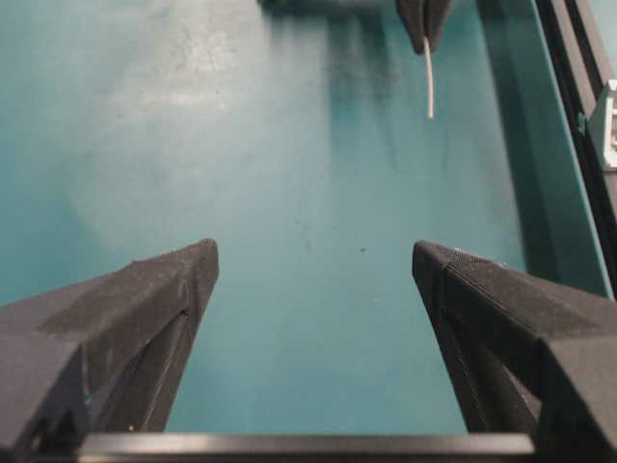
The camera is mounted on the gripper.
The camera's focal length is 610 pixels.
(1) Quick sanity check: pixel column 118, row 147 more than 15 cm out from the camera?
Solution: yes
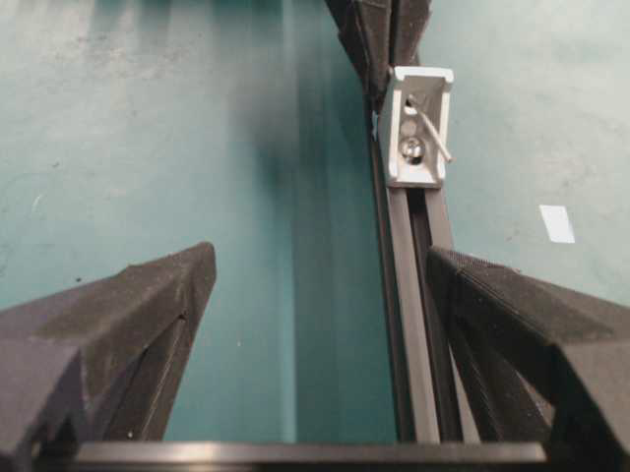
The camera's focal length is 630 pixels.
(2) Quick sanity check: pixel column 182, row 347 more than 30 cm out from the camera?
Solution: no
